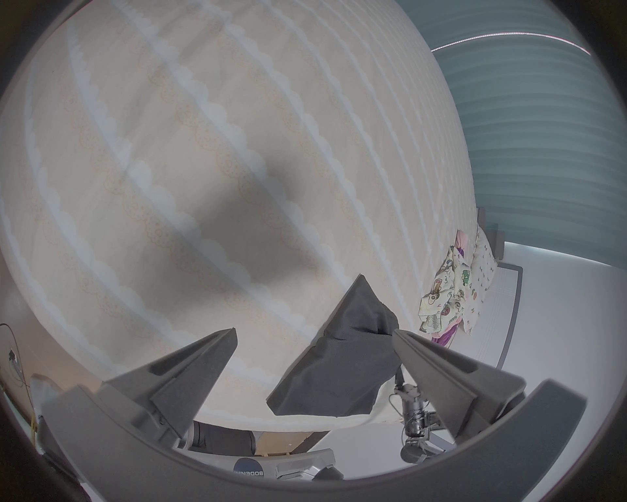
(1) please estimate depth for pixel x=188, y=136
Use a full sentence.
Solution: The camera depth at pixel x=188, y=136 is 98 mm.
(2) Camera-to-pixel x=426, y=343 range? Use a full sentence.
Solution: In this image, the depth of pixel x=426, y=343 is roughly 64 mm.
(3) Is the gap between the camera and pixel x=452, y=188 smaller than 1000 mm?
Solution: yes
